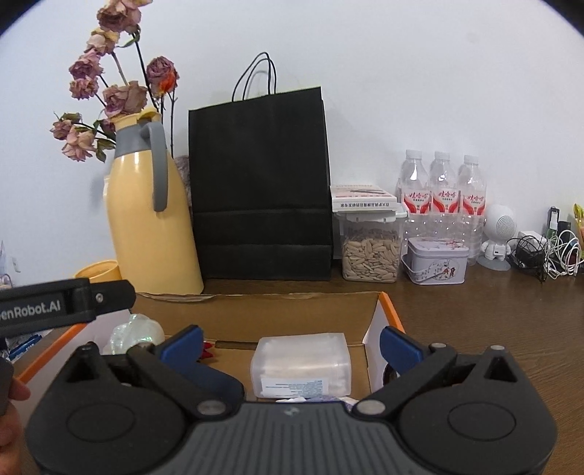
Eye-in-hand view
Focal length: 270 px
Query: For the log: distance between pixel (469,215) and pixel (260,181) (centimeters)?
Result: 40.0
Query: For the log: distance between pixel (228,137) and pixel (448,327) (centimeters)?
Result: 45.4
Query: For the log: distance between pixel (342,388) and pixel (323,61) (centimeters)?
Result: 56.1
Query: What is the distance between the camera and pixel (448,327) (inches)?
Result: 12.1
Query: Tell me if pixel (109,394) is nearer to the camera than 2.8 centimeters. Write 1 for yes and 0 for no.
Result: 0
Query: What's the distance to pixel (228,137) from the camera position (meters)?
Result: 0.429
